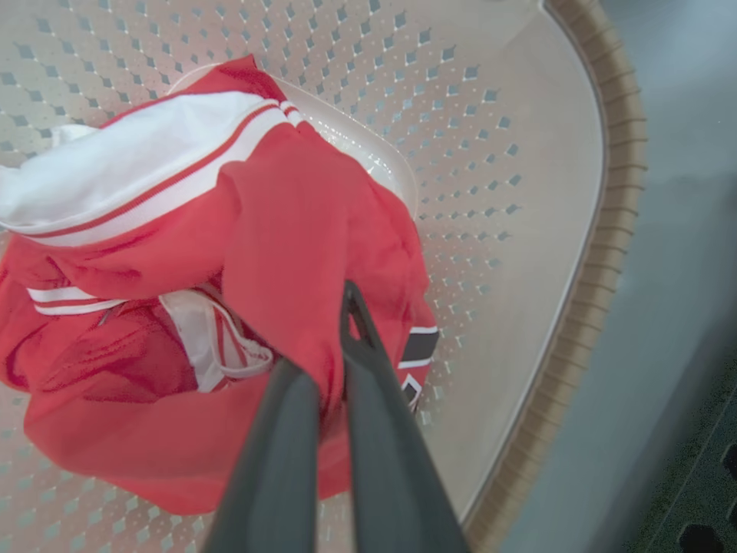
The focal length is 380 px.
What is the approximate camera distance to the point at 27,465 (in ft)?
0.570

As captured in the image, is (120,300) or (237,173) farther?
(120,300)

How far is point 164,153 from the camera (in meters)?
0.154

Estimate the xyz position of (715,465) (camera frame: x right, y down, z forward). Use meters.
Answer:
(0.245, 0.134, 0.273)

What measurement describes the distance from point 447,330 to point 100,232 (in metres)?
0.155

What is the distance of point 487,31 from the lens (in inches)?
5.57

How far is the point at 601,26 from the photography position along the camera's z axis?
0.114 meters

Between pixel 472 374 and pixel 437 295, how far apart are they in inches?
2.04

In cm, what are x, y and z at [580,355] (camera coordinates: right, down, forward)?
(6.0, 2.2, 11.0)

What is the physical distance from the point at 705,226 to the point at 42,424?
1.595 ft

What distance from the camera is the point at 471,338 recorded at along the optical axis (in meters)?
0.151

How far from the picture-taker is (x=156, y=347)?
196 mm

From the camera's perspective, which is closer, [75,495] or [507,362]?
[507,362]

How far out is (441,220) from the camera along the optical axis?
0.206m

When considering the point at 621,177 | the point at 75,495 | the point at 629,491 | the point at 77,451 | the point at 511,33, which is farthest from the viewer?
the point at 629,491

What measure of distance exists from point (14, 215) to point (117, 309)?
0.069 m

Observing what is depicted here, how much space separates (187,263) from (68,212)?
2.05 inches

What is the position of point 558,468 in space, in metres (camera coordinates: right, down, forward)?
(0.155, 0.157, 0.318)

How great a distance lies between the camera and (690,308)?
0.330 metres

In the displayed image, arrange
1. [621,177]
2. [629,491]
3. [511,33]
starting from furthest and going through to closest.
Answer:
[629,491]
[511,33]
[621,177]

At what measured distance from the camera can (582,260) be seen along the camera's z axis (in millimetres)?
119

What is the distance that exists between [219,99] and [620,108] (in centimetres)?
15.9

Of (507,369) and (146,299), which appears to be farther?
(146,299)
